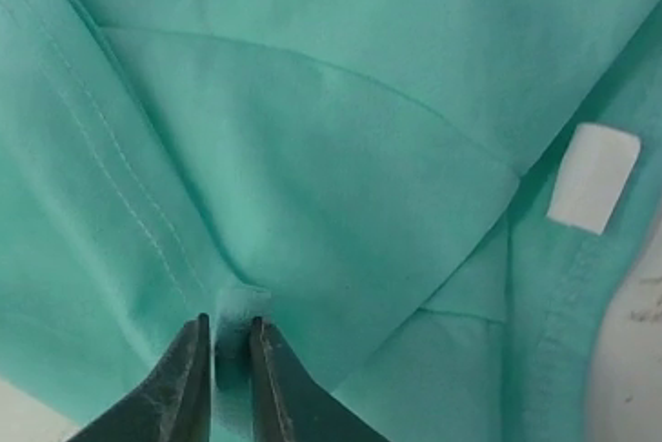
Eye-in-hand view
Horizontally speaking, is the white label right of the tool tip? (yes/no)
yes
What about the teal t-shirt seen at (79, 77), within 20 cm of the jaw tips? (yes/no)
yes
